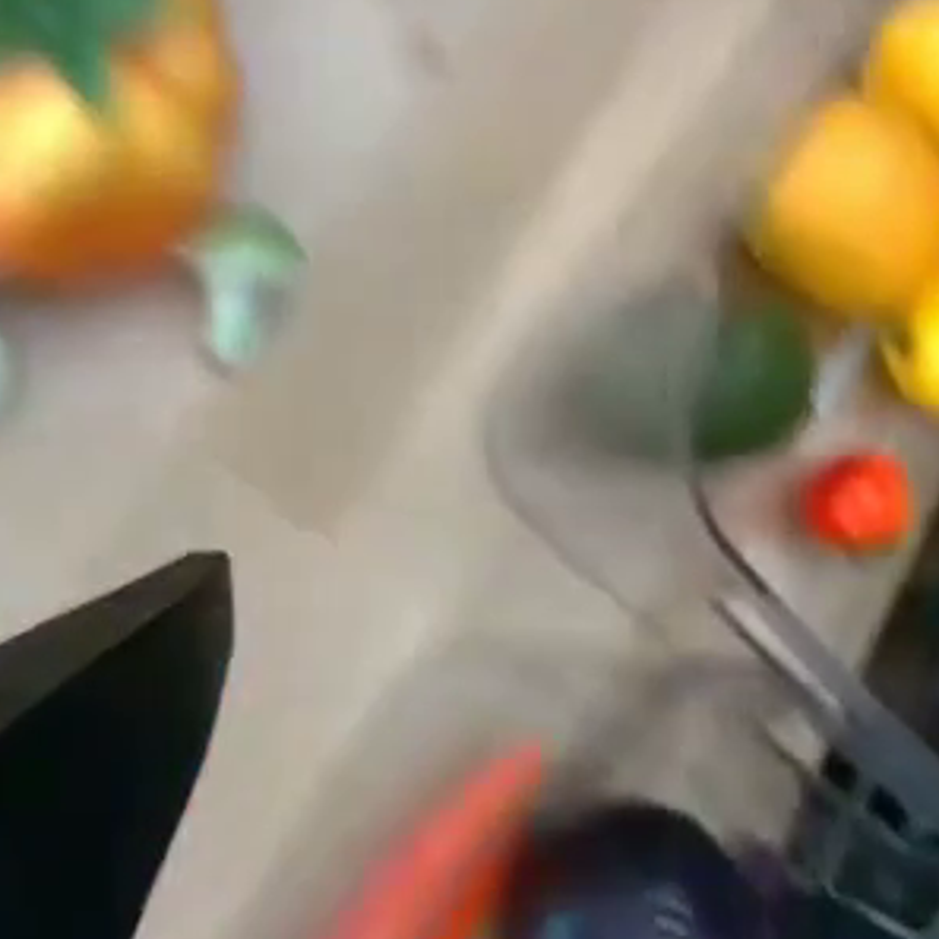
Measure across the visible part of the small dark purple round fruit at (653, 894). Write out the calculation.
Actual span ≈ 6.6 cm
Edge pixels: (510, 894), (757, 894)
Span in the image = 757 - 510 = 247 px
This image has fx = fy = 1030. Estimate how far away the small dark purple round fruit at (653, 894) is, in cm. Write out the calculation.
Depth = focal length · actual span / span in the image = 1030 · 6.6 / 247 = 27.5 cm
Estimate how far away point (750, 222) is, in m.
0.30
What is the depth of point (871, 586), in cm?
35.7
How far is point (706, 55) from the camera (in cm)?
32.7
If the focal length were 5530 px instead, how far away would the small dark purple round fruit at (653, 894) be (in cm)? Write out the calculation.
Depth = focal length · actual span / span in the image = 5530 · 6.6 / 247 = 147.8 cm
